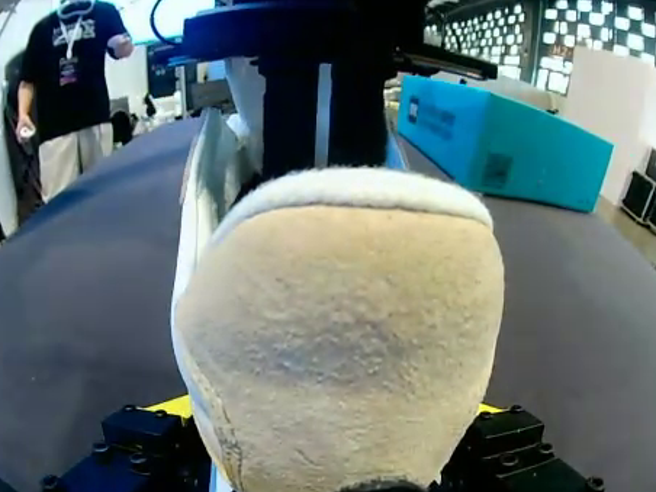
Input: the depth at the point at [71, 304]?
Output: 17.0 cm
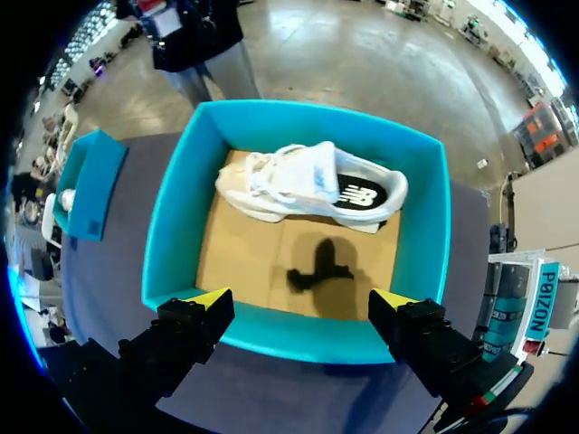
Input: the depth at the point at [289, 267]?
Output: 31.2 cm
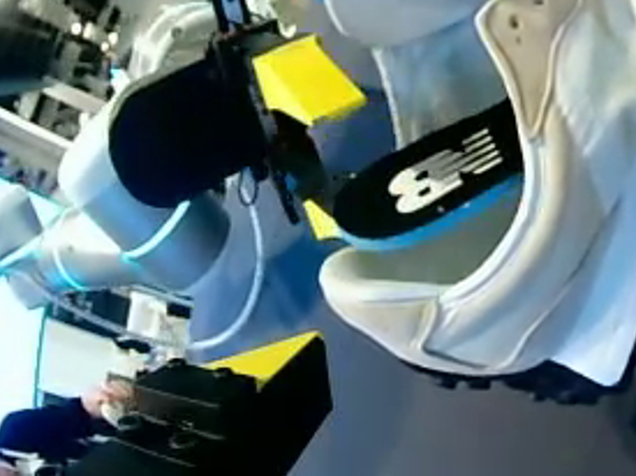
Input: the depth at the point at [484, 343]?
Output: 15.9 cm
